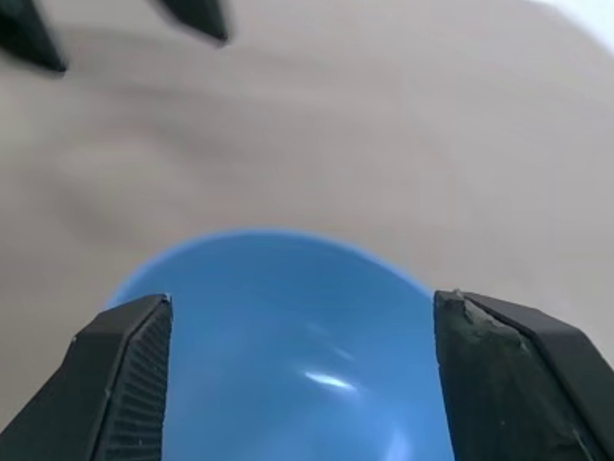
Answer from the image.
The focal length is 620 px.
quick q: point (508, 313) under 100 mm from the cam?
yep

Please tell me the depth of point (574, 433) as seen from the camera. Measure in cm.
6.5 cm

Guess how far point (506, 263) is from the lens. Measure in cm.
39.5 cm

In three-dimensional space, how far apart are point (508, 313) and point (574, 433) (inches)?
0.9 in

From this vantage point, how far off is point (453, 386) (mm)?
95 mm

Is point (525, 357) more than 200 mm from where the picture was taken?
nope

